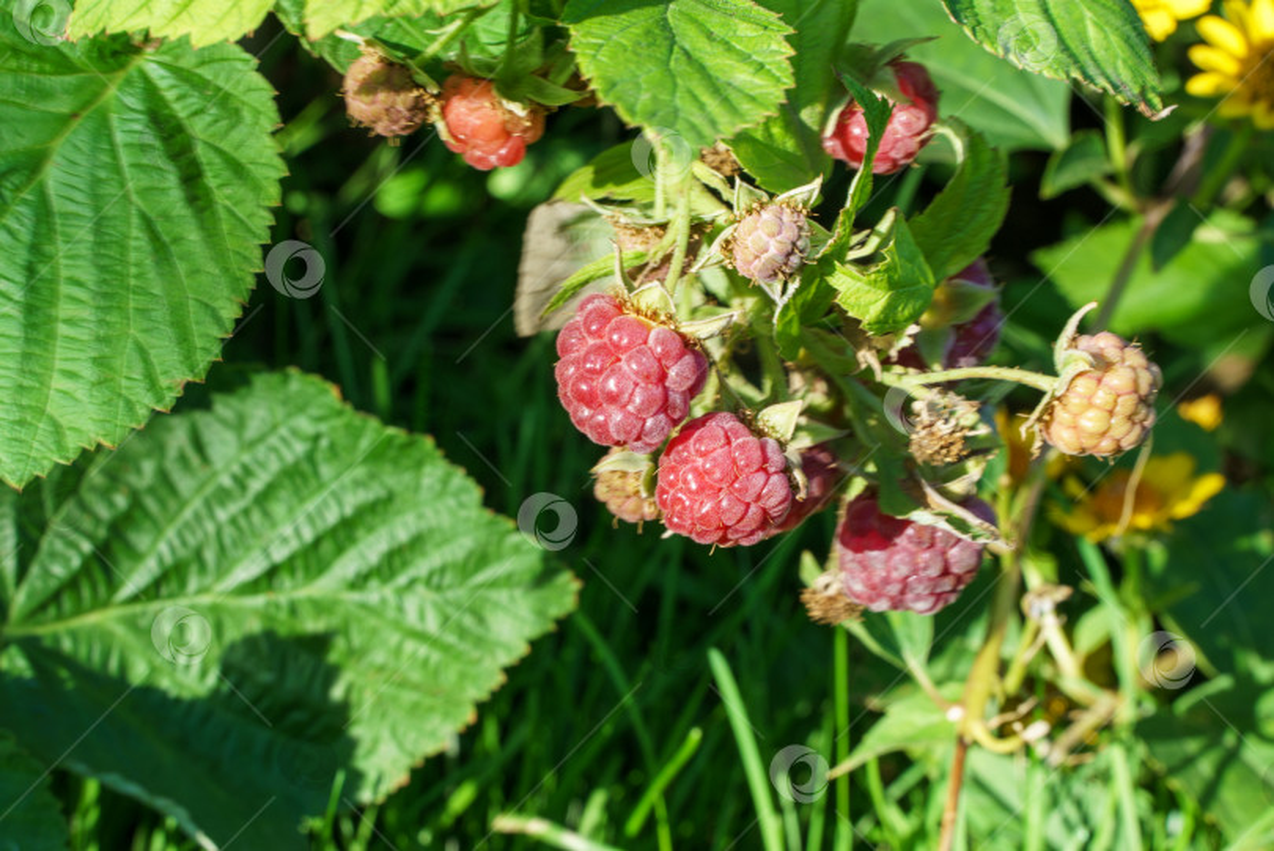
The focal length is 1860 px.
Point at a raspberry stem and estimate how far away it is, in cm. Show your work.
Position in the image: (972, 375)
Edge pixels: (881, 376), (1056, 378)
Size in the image = sqrt((1056 - 881)^2 + (378 - 376)^2) = 175 px
Actual size ≈ 2.2 cm
Distance = focal length * actual size / size in the image = 1860 * 2.2 / 175 = 23.4 cm
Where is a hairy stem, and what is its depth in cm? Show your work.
Position in the image: (680, 235)
Edge pixels: (672, 293), (684, 180)
Size in the image = sqrt((684 - 672)^2 + (293 - 180)^2) = 114 px
Actual size ≈ 1.4 cm
Distance = focal length * actual size / size in the image = 1860 * 1.4 / 114 = 22.8 cm
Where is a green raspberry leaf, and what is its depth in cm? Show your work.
Position in the image: (964, 205)
Edge pixels: (941, 279), (985, 140)
Size in the image = sqrt((985 - 941)^2 + (279 - 140)^2) = 146 px
Actual size ≈ 2.0 cm
Distance = focal length * actual size / size in the image = 1860 * 2.0 / 146 = 25.5 cm
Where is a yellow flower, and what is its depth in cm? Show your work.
Position in the image: (1148, 499)
Edge pixels: (1054, 519), (1224, 477)
Size in the image = sqrt((1224 - 1054)^2 + (519 - 477)^2) = 175 px
Actual size ≈ 3.5 cm
Distance = focal length * actual size / size in the image = 1860 * 3.5 / 175 = 37.2 cm
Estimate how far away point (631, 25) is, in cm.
23.3
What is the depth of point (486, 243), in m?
0.454
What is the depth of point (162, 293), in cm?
26.3
